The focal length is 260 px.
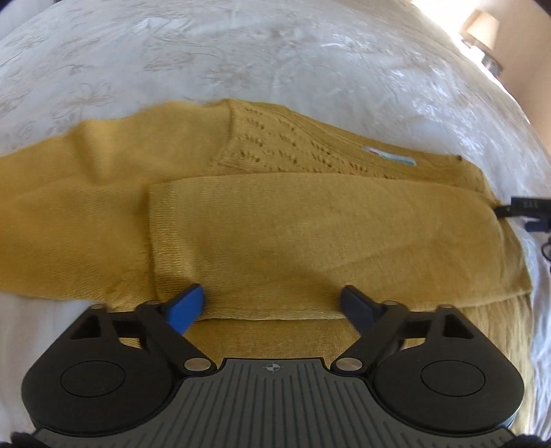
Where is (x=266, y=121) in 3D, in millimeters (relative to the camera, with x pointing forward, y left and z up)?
(169, 4, 77)

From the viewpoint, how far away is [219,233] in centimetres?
13.5

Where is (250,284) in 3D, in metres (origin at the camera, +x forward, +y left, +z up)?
(0.130, 0.011, -0.028)

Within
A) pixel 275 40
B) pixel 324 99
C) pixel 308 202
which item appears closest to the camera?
pixel 308 202

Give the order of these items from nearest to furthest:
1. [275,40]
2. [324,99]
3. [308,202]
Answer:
[308,202] < [324,99] < [275,40]

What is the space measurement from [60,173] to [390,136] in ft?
0.86

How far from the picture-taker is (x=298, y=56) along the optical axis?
236 millimetres

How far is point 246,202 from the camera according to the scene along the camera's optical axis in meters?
0.14

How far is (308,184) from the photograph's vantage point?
0.511 ft

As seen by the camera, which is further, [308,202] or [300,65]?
[300,65]

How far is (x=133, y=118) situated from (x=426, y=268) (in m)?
0.23

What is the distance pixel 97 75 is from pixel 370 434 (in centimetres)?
30.4

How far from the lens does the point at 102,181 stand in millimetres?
131

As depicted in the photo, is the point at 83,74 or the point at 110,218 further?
the point at 83,74

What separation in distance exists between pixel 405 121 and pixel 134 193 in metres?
0.25

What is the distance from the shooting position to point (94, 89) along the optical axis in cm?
16.2

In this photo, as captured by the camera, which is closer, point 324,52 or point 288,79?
point 288,79

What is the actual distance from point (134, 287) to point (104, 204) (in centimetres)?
5.4

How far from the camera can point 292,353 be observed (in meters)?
0.12

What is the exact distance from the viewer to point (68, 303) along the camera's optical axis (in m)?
0.10

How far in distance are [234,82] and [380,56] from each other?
0.28m

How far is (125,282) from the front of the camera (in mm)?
116

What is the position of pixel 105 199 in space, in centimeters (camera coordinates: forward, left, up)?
(12.7, 9.9, 1.8)
